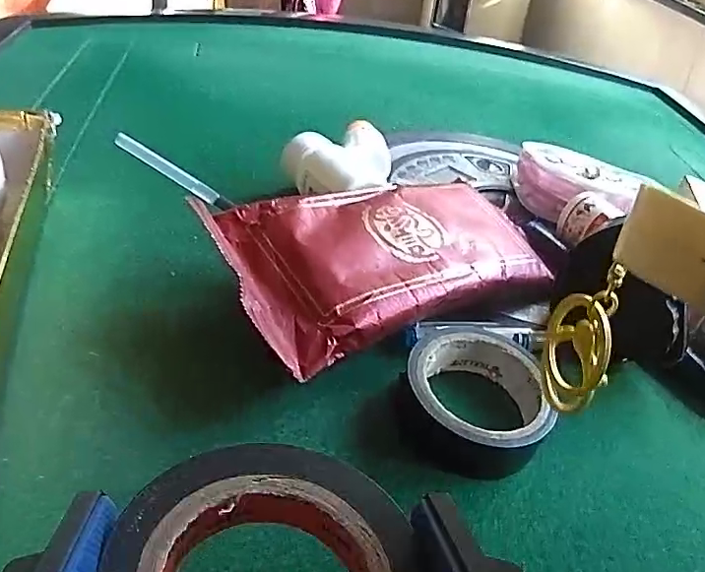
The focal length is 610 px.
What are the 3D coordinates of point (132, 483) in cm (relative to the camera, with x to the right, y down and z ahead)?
(-6.8, 6.2, 17.4)

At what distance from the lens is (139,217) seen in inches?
11.56

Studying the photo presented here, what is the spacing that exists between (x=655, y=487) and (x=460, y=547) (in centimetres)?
15.6

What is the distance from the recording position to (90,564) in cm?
8.9

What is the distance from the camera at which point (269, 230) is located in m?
0.235

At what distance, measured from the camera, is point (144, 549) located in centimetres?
9.7

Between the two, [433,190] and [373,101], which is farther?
[373,101]

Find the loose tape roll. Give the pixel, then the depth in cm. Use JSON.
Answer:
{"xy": [477, 401], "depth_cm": 22.8}

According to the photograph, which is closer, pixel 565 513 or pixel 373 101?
pixel 565 513

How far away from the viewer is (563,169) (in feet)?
1.101

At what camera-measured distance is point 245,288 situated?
0.675 feet

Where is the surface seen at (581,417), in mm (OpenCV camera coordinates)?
(95, 51, 233)

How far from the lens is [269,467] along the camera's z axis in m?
0.113

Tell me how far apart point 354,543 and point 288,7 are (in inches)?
49.54

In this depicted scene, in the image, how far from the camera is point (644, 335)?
24.4 cm

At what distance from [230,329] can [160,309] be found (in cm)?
3.1

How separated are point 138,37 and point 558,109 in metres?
0.417

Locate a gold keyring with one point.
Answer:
(575, 348)

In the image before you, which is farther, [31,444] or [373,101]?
[373,101]
